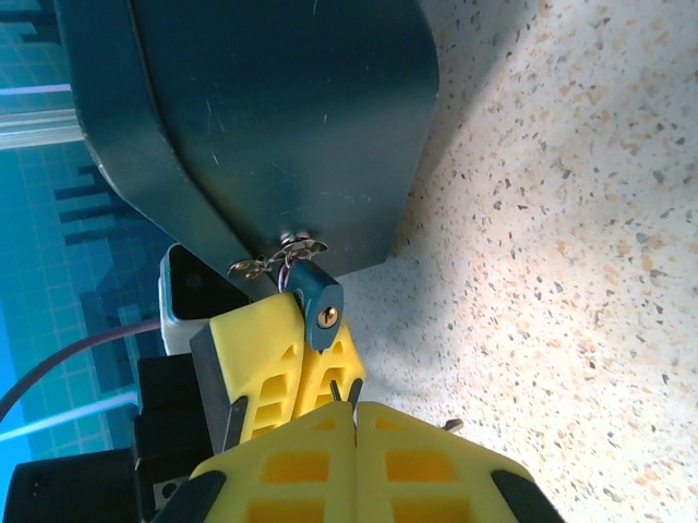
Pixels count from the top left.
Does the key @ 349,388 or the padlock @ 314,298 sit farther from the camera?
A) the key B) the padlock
A) the key
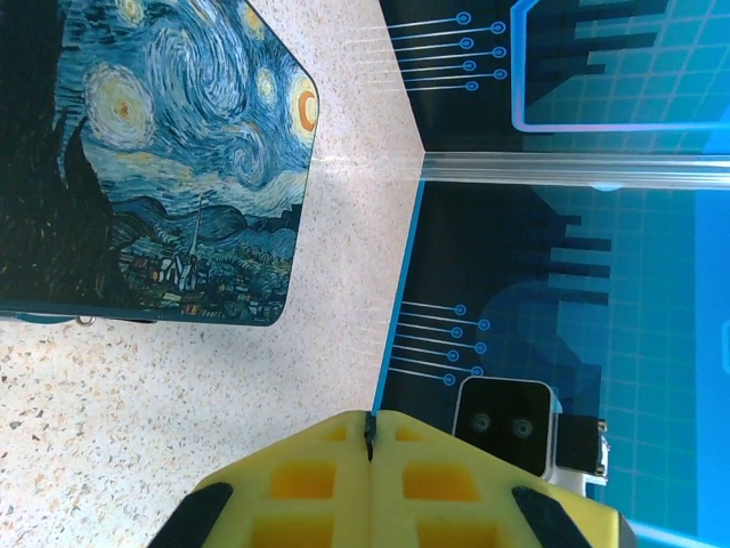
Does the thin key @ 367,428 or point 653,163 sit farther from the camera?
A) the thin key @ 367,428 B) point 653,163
B) point 653,163
